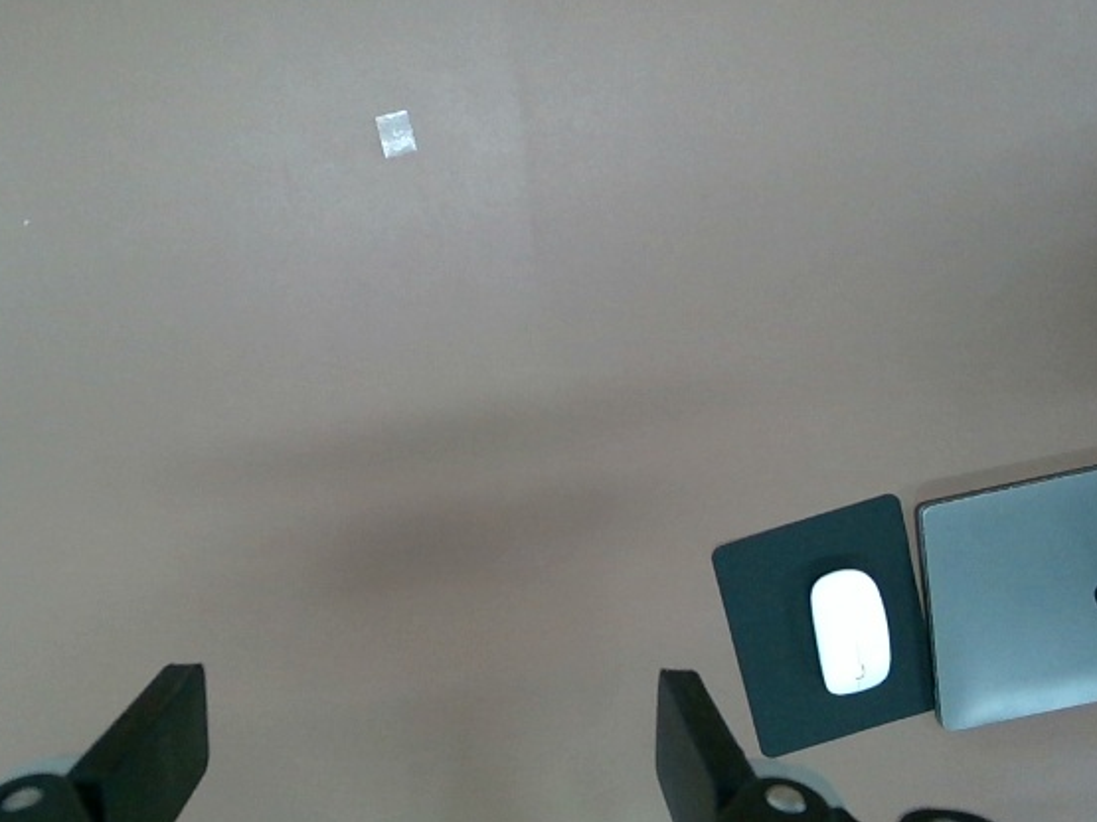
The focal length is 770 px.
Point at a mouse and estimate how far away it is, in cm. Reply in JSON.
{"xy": [846, 605], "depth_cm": 62.4}
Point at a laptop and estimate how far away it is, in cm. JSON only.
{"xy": [1014, 556], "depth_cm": 63.1}
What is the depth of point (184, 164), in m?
0.56
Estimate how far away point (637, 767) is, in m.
0.66
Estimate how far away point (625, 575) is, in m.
0.63
